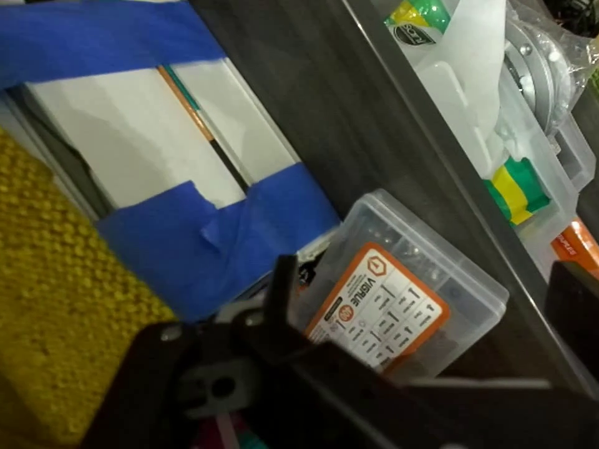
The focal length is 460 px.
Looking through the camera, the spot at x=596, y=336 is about 125 mm away.
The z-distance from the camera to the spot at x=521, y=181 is 359 mm.
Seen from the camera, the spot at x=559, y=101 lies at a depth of 378 mm.
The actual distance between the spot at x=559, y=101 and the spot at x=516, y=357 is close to 244 mm.
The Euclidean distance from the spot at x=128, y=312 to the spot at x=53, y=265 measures 30 mm.
